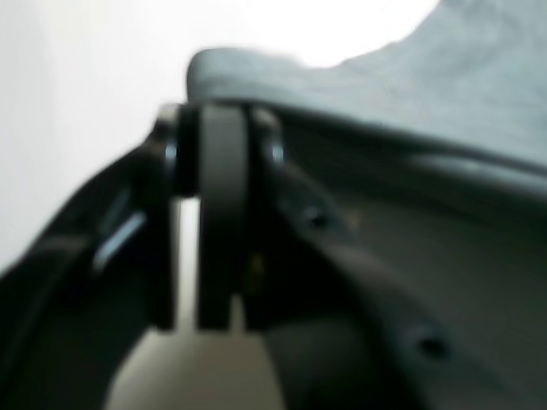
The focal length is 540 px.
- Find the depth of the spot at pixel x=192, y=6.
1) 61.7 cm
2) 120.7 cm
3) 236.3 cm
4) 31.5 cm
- 4)
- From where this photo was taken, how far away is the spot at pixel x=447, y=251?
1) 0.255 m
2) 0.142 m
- 1)
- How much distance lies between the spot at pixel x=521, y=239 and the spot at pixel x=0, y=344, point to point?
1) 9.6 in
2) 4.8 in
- 1)
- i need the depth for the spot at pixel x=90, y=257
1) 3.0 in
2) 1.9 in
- 1)
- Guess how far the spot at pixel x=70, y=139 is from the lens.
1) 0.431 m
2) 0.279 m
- 2)
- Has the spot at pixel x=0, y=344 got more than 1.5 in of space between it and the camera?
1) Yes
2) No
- 1)
